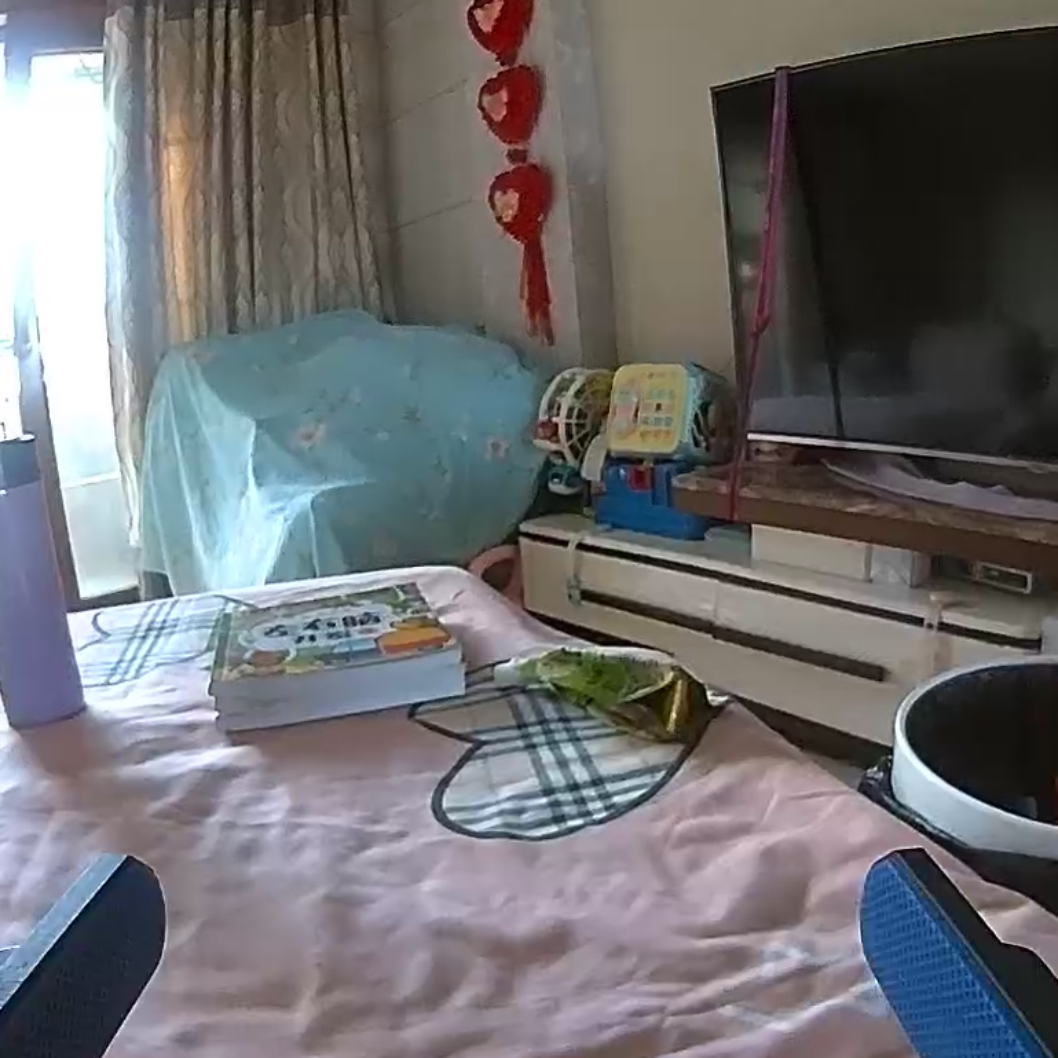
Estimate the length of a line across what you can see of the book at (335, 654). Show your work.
Real size: about 15.7 cm
Edge pixels: (211, 671), (457, 639)
Size in the image = sqrt((457 - 211)^2 + (671 - 639)^2) = 248 px
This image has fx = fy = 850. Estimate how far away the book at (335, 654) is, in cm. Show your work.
Depth = focal length * real size / size in the image = 850 * 15.7 / 248 = 53.8 cm
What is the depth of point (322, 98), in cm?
238.2
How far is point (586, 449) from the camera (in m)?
1.835
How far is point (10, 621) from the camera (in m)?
0.502
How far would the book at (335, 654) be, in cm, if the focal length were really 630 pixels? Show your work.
Depth = focal length * real size / size in the image = 630 * 15.7 / 248 = 39.9 cm
